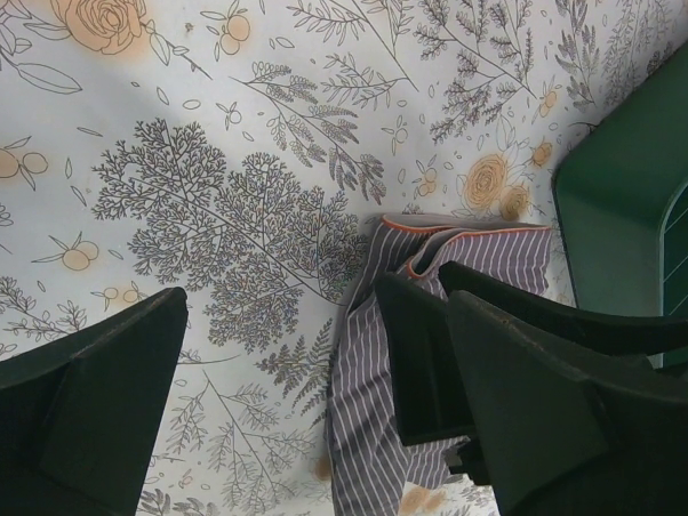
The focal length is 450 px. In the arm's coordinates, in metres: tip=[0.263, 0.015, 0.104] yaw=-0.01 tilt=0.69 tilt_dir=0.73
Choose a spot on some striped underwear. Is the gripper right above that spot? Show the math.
Striped underwear: at (375, 413)
Where the gripper would land: (223, 216)
Error right in the picture ≈ 0.092 m
Error up in the picture ≈ -0.162 m
Picture right, in the arm's axes = (cos(yaw), sin(yaw)) = (cos(-0.01), sin(-0.01)) = (1.000, -0.010)
Picture up, in the arm's axes = (-sin(yaw), cos(yaw)) = (0.010, 1.000)
Move = error right · picture right + error up · picture up = 0.092 · (1.000, -0.010) + (-0.162) · (0.010, 1.000) = (0.090, -0.163) m
New position = tip + move = (0.263, 0.015) + (0.090, -0.163) = (0.353, -0.148) m
Distance to move = √(0.090² + (-0.163)²) = 0.186 m
Lined up (within 0.02 m)? 0.186 ≥ 0.02, so no
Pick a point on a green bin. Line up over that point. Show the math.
Green bin: at (626, 196)
Where the gripper would land: (223, 216)
Error right in the picture ≈ 0.245 m
Error up in the picture ≈ -0.011 m (measured parallel to the ground, though from here the point appears above the landing spot)
Picture right, in the arm's axes = (cos(yaw), sin(yaw)) = (cos(-0.01), sin(-0.01)) = (1.000, -0.010)
Picture up, in the arm's axes = (-sin(yaw), cos(yaw)) = (0.010, 1.000)
Move = error right · picture right + error up · picture up = 0.245 · (1.000, -0.010) + (-0.011) · (0.010, 1.000) = (0.245, -0.013) m
New position = tip + move = (0.263, 0.015) + (0.245, -0.013) = (0.508, 0.002) m
Distance to move = √(0.245² + (-0.013)²) = 0.245 m
Already lined up (within 0.02 m)? 0.245 ≥ 0.02, so no
